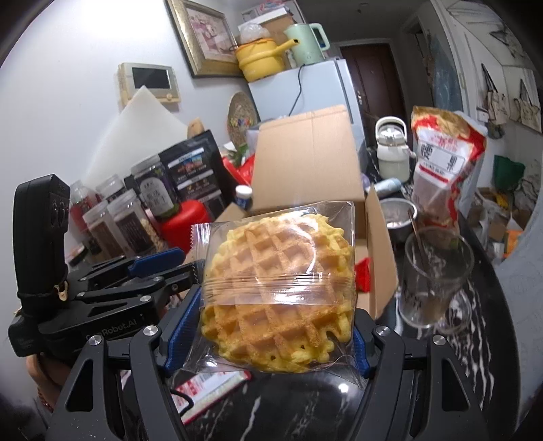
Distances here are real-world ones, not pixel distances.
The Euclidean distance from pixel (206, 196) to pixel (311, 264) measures 0.394 meters.
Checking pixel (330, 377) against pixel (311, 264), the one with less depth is pixel (311, 264).
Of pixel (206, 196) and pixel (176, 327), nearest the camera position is pixel (176, 327).
